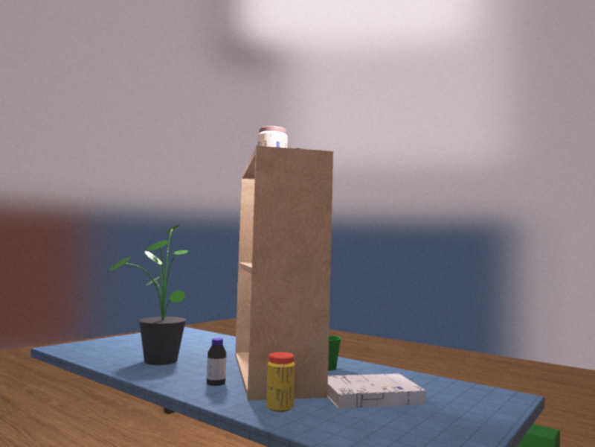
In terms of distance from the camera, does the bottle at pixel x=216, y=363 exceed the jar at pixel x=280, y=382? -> Yes.
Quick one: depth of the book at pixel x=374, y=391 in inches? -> 41.9 inches.
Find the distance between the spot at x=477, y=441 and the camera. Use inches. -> 34.4 inches.
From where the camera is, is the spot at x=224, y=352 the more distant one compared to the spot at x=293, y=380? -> Yes.
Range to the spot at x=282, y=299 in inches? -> 43.3 inches.
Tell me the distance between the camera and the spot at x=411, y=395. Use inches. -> 42.3 inches.
